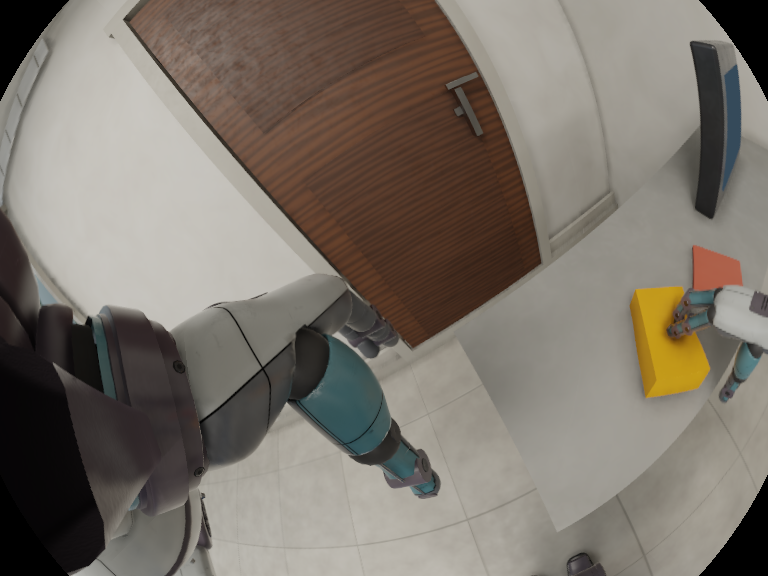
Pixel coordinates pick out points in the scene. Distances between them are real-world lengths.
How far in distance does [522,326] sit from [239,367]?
0.446 meters

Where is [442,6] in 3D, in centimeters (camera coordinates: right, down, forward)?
(20.7, -99.4, 49.5)

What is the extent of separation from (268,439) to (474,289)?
74.25 inches

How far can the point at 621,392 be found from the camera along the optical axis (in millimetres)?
232

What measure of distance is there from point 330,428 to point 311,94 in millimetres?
907

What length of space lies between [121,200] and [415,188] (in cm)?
130.2

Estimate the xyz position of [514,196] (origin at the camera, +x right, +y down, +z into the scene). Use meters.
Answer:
(0.597, -0.419, 1.023)

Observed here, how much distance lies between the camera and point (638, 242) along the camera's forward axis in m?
0.332

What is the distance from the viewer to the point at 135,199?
27.07 inches

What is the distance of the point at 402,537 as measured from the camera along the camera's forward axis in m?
0.802

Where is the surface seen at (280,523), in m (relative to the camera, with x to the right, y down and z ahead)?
(-0.681, 1.550, 1.088)

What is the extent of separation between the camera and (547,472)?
0.232 m

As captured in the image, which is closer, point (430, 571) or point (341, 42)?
point (341, 42)

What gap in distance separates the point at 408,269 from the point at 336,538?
1.504 meters

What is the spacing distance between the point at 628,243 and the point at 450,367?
113.4 cm

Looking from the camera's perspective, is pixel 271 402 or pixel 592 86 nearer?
pixel 271 402

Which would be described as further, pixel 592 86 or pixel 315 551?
pixel 315 551

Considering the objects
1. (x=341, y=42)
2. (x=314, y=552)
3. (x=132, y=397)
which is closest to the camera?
(x=132, y=397)

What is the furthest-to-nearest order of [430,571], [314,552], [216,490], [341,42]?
[216,490]
[314,552]
[430,571]
[341,42]

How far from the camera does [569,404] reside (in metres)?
0.276

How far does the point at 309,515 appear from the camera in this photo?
1074 millimetres

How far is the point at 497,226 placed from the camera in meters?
1.091

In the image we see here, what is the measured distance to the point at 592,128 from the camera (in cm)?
91.7
